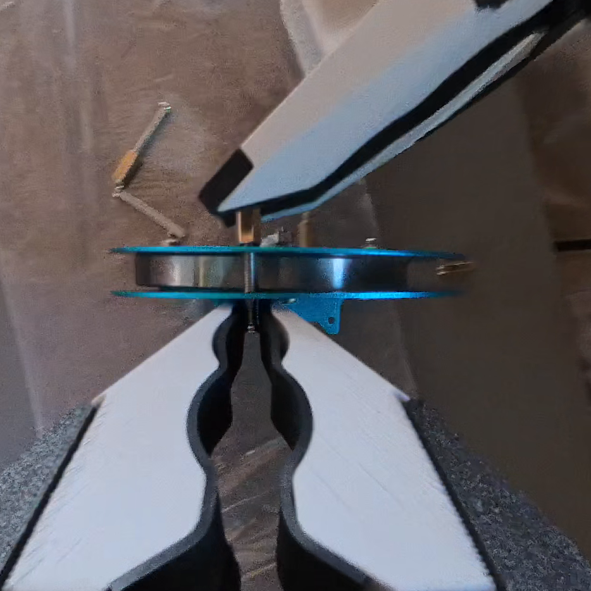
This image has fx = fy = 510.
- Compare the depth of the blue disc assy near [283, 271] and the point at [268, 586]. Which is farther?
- The point at [268, 586].
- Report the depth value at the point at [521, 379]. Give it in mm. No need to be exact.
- 255 mm.
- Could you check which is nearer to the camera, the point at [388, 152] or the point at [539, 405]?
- The point at [388, 152].
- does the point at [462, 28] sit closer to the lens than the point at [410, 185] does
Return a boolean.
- True
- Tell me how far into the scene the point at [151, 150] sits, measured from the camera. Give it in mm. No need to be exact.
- 243 mm.
